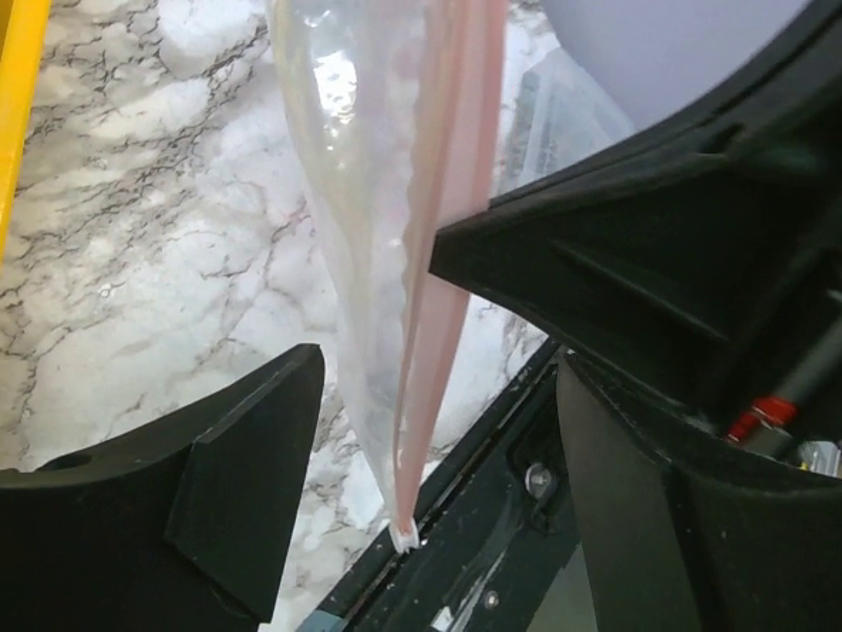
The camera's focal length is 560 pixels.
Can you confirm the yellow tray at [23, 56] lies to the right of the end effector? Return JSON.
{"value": false}

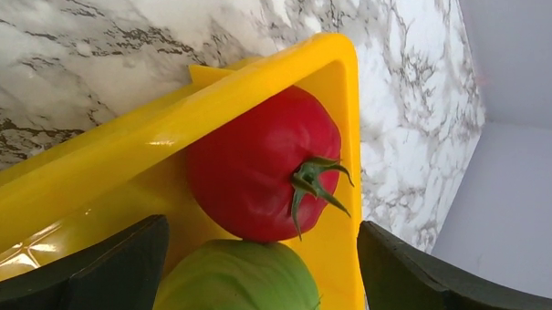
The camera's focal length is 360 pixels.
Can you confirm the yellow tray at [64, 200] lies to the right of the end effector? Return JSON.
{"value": false}

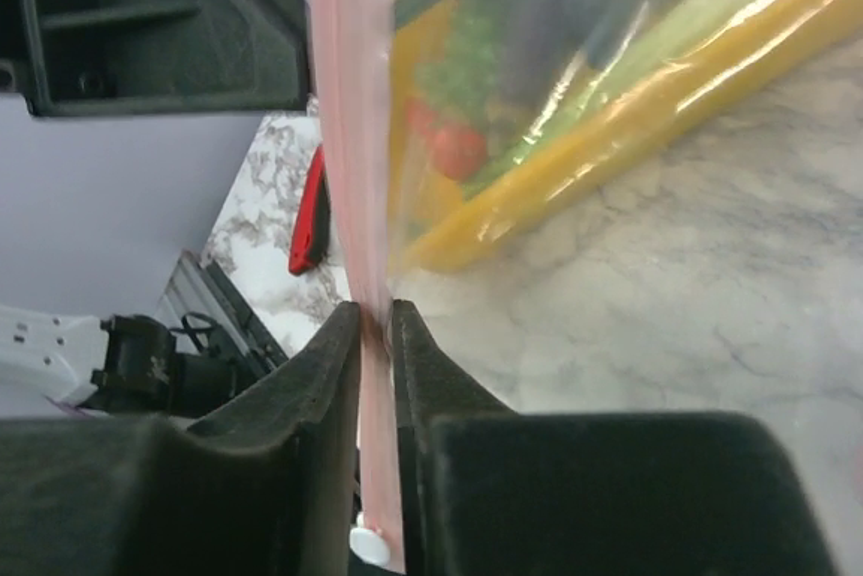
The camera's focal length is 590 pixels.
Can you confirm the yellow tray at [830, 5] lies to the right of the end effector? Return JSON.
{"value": true}

